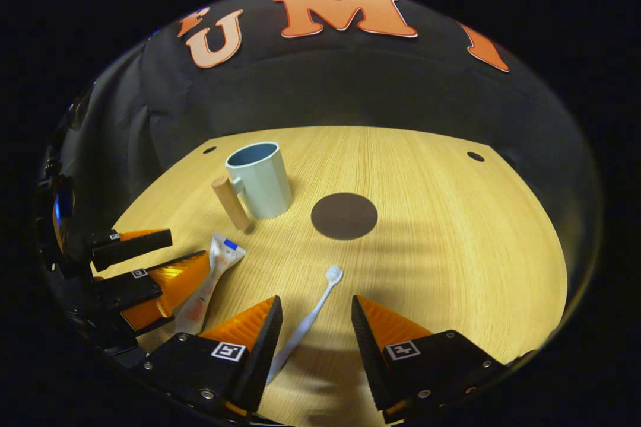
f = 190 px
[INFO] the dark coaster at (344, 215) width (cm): 8
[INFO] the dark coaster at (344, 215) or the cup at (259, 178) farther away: dark coaster
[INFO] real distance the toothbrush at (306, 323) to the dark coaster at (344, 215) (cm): 15
